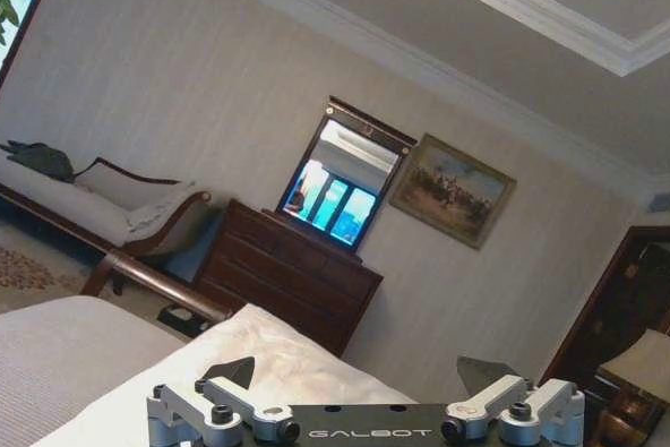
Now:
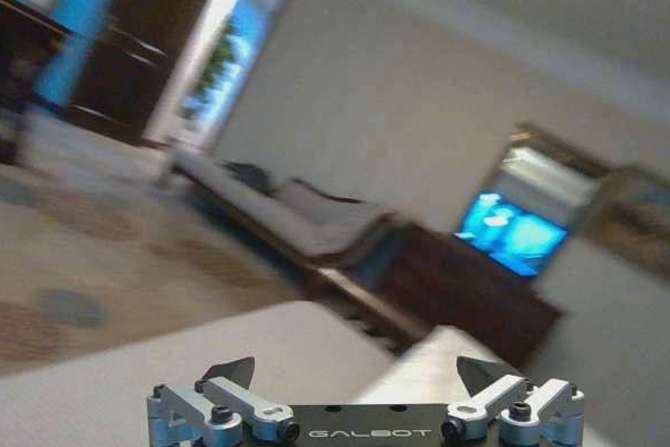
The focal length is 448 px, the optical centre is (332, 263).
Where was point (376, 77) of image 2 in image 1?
[180, 45]
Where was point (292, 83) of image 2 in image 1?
[81, 48]
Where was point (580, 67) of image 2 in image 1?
[377, 43]
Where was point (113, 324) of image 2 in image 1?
out of view
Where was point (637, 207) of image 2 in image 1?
[435, 174]
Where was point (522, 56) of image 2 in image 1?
[325, 29]
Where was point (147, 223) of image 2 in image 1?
out of view
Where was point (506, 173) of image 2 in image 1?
[320, 146]
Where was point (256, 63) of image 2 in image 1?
[30, 20]
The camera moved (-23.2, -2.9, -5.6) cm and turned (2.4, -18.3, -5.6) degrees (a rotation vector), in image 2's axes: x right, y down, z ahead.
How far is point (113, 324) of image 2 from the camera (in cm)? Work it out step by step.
In image 1: out of view, so can't triangulate
Depth ≈ 165.0 cm
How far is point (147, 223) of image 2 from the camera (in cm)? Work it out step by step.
In image 1: out of view, so can't triangulate
Depth ≈ 273.5 cm
